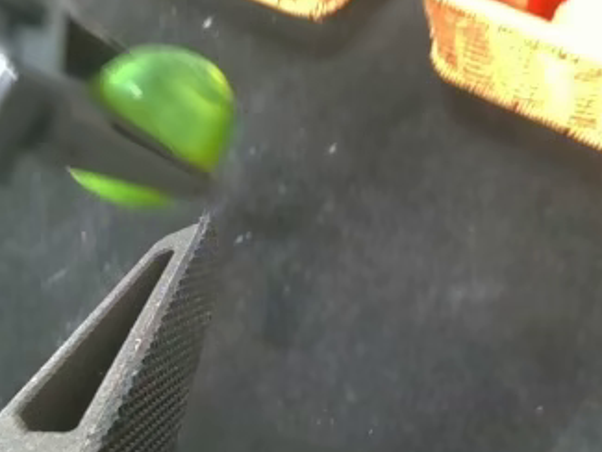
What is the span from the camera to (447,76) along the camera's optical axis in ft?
1.151

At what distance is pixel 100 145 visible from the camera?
0.249 m

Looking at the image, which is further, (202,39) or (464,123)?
(202,39)

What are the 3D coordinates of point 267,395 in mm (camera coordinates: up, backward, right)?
(-86, -305, -16)

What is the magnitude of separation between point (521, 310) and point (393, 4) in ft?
0.735

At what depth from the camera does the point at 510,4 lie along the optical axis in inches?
12.86

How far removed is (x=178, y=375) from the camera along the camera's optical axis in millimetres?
106

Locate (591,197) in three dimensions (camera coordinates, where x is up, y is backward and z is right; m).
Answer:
(0.015, -0.287, 0.146)

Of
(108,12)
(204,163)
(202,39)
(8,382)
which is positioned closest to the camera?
(204,163)

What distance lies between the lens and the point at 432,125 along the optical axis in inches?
13.50

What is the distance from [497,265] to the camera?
29.0 cm

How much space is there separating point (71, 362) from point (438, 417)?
211 mm

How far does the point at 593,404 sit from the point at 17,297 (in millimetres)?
338

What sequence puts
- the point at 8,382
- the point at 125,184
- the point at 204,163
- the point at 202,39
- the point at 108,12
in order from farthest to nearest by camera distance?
the point at 108,12, the point at 202,39, the point at 8,382, the point at 204,163, the point at 125,184

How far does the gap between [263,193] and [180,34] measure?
0.531 feet

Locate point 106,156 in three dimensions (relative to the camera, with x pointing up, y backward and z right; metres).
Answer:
(0.026, -0.251, -0.074)

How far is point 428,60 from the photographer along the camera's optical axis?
0.364m

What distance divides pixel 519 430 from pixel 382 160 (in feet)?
0.547

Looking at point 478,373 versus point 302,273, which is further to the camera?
point 302,273

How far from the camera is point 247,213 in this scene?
1.191ft

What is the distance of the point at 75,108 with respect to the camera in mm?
238

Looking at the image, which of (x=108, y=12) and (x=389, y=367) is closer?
(x=389, y=367)

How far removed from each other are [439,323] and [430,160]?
9.6 cm
